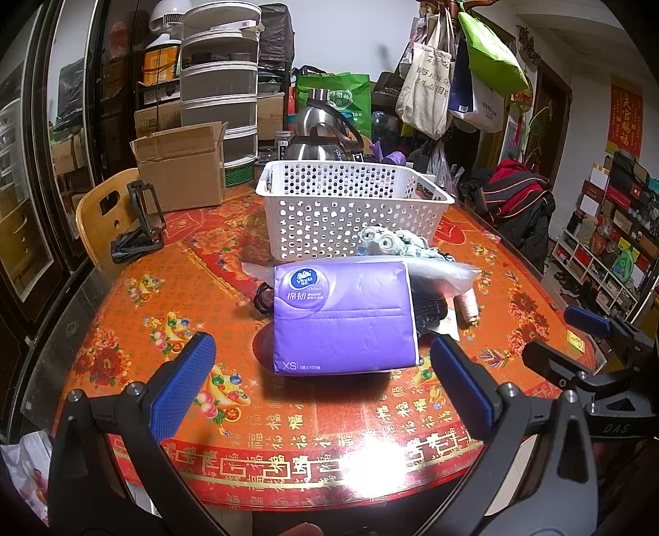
Tell me how far into the scene the cardboard box @ 183,165 sits, measured from the camera. [millimetres] -> Along the camera's viewing axis, the cardboard box @ 183,165 is 485 millimeters out.
Which object has the greater depth, the black phone stand @ 140,231 or the purple tissue pack @ 344,316? -> Comparing the black phone stand @ 140,231 with the purple tissue pack @ 344,316, the object at greater depth is the black phone stand.
Measure how far the black phone stand @ 140,231 and the red patterned cloth @ 136,338 are from each other. [millimetres] -> The estimated distance from the red patterned cloth @ 136,338 to the black phone stand @ 140,231 is 239 millimeters.
Find the depth of the white perforated basket @ 350,206. [millimetres] -> Relative to the camera, the white perforated basket @ 350,206 sits at a depth of 335 millimeters.
Identify the one closer to the camera: the red patterned cloth @ 136,338 or pixel 409,154. -> In this photo, of the red patterned cloth @ 136,338 and pixel 409,154, the one closer to the camera is the red patterned cloth @ 136,338.
Give me the depth of pixel 131,118. [millimetres] -> Pixel 131,118 appears at a camera distance of 778 millimeters.
Depth ordering question: pixel 315,78 in front of pixel 275,424 relative to the camera? -> No.
distance camera pixel 228,104
[millimetres] -> Pixel 228,104 sits 551 millimeters from the camera.
